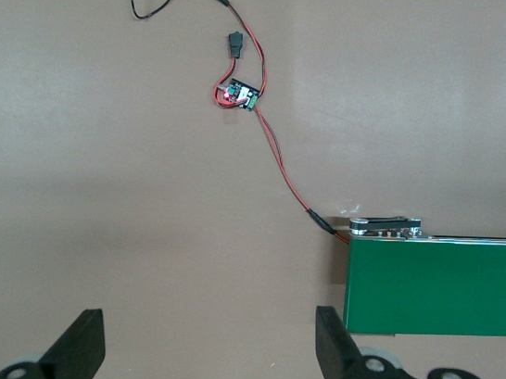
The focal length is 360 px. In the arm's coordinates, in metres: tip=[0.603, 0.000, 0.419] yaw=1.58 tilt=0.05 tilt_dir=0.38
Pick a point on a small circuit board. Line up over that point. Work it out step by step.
Small circuit board: at (239, 95)
Going straight down, the gripper lands at: (224, 184)
Gap right in the image ≈ 0.028 m
Gap up in the image ≈ 0.141 m
Image right, in the arm's axes = (cos(yaw), sin(yaw)) = (cos(1.58), sin(1.58)) = (-0.009, 1.000)
Image up, in the arm's axes = (-sin(yaw), cos(yaw)) = (-1.000, -0.009)
Move = gap right × image right + gap up × image up = 0.028 × (-0.009, 1.000) + 0.141 × (-1.000, -0.009) = (-0.141, 0.027) m
New position = tip + move = (0.603, 0.000) + (-0.141, 0.027) = (0.462, 0.027) m
Distance to move = √((-0.141)² + 0.027²) = 0.144 m
Lined up before the move (within 0.02 m)? 0.144 ≥ 0.02, so no
